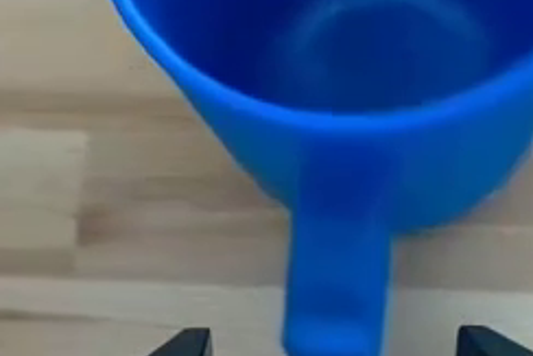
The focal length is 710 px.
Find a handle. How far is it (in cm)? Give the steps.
Pixel: (341, 241)
Edges: (288, 262), (388, 271)
Size in pixels = sqrt((388 - 288)**2 + (271 - 262)**2) = 100 px
Real size ~ 1.8 cm
Depth = focal length * real size / size in pixels = 710 * 1.8 / 100 = 12.8 cm
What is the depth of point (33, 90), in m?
0.215
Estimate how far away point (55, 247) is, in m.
0.200
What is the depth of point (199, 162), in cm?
19.3
